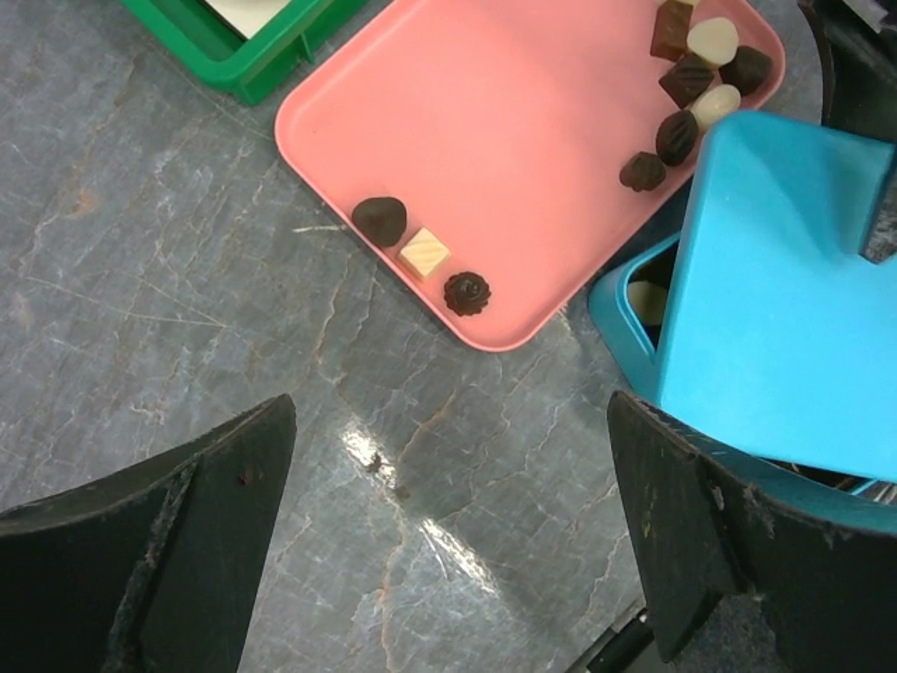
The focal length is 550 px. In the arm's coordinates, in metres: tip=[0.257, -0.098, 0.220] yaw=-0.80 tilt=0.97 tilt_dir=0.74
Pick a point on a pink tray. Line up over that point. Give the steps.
Pink tray: at (519, 126)
Going straight down, the gripper lands at: (441, 395)
Offset right in the image: about 0.053 m
Offset up in the image: about 0.180 m
Image right, in the arm's axes = (cos(yaw), sin(yaw)) = (cos(-0.80), sin(-0.80)) = (0.697, -0.717)
Image up, in the arm's axes = (-sin(yaw), cos(yaw)) = (0.717, 0.697)
Move = offset right * image right + offset up * image up = 0.053 * (0.697, -0.717) + 0.180 * (0.717, 0.697) = (0.166, 0.087) m
Target = tip + move = (0.257, -0.098) + (0.166, 0.087) = (0.423, -0.011) m
Distance to move = sqrt(0.166^2 + 0.087^2) = 0.187 m
Lined up already (within 0.02 m)? 0.187 >= 0.02, so no
